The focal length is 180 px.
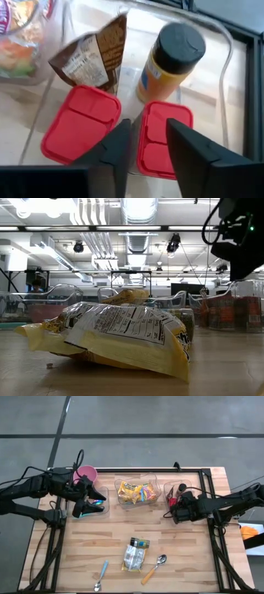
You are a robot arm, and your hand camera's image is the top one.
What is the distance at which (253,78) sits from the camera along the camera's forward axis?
0.28 m

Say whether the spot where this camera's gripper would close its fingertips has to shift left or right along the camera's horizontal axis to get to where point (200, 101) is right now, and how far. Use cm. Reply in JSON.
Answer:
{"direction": "right", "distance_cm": 9.3}

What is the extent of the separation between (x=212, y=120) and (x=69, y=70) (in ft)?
0.69

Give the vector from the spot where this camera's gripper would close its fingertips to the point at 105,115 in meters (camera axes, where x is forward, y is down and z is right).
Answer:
(0.041, -0.004, -0.034)

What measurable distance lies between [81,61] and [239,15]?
0.38 meters

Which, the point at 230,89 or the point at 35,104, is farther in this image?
the point at 230,89

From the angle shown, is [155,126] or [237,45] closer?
[155,126]

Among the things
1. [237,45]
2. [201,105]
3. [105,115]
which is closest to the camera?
[105,115]

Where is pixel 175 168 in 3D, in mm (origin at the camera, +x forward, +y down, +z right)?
(100, 39, 25)

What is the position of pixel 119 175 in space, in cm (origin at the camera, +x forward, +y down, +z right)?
(6.7, 2.9, -0.5)

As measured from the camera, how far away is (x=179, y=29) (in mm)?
161

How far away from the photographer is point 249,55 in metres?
0.31

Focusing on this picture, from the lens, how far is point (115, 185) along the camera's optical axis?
0.06m

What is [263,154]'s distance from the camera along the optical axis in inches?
9.18

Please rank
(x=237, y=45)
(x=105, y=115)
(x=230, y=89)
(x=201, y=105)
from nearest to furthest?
(x=105, y=115) < (x=201, y=105) < (x=230, y=89) < (x=237, y=45)

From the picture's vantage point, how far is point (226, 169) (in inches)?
2.16

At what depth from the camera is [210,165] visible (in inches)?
2.41

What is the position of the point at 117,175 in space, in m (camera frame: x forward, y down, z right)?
(0.063, 0.027, -0.005)

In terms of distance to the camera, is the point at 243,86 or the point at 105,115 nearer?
the point at 105,115

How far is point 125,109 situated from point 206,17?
23.2 cm

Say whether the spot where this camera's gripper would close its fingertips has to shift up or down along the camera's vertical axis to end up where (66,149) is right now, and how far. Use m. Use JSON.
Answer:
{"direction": "down", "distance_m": 0.020}

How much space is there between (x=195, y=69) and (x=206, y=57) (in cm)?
3.5

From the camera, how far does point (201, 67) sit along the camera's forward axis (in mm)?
295

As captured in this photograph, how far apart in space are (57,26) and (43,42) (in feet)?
0.17

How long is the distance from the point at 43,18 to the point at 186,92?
8.81 inches

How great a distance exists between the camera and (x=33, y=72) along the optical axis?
0.714ft

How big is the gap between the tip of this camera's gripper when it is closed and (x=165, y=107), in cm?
5.7
